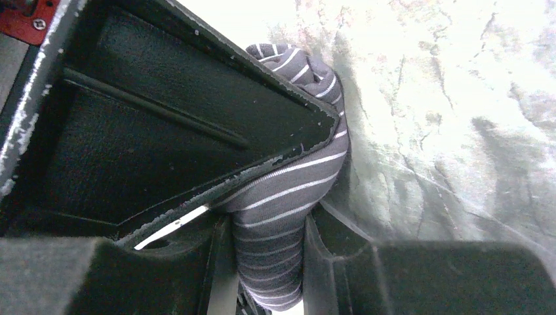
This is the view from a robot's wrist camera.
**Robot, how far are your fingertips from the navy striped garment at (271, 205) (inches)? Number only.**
2.2

